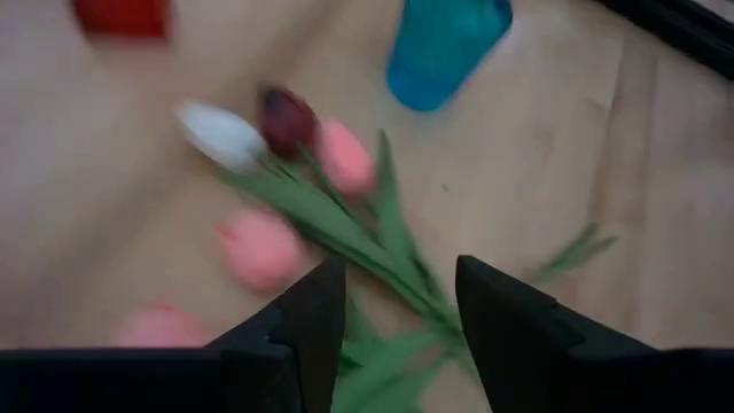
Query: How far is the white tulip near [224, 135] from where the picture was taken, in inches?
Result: around 8.1 in
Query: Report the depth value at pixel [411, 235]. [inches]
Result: around 9.3 in
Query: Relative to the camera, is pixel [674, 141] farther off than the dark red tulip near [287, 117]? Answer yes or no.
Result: yes
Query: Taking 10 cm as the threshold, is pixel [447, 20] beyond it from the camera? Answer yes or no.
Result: yes
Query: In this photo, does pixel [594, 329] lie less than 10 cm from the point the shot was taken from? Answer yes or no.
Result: yes
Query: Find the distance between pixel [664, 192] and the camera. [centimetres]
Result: around 32.3 cm
